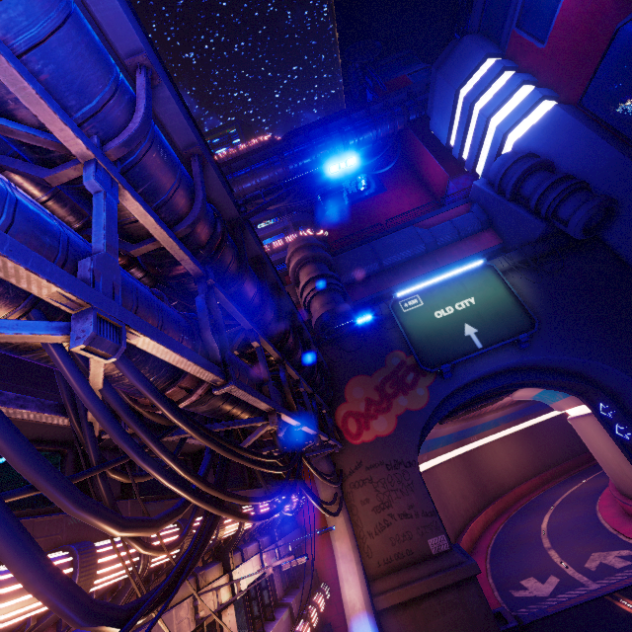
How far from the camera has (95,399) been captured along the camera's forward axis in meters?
3.08

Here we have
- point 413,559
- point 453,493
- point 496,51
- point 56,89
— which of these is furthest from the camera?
point 453,493

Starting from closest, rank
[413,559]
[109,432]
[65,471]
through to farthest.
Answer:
1. [109,432]
2. [65,471]
3. [413,559]

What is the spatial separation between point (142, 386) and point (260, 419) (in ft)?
12.1

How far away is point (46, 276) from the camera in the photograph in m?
2.33

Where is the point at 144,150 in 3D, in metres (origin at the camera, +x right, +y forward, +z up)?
(-2.45, 4.53, 2.37)

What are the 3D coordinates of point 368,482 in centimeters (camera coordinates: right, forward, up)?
(301, 1800, -948)

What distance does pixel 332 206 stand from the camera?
4219 cm

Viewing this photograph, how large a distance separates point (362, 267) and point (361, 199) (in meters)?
19.4

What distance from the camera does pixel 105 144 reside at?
4094 mm

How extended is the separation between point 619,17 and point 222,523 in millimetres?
33218

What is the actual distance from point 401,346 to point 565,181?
573 inches

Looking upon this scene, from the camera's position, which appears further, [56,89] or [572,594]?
[572,594]

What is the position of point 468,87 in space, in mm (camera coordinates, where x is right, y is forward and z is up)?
(14258, 29531, 21364)

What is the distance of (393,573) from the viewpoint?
52.5 feet

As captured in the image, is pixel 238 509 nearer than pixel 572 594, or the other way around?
pixel 238 509

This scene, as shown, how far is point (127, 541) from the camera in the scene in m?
4.00

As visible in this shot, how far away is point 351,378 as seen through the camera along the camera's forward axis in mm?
20781

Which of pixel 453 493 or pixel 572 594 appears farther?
pixel 453 493

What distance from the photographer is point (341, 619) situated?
17.2m

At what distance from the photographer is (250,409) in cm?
730

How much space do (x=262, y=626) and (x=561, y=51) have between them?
123 feet

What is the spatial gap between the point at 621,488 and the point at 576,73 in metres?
31.2
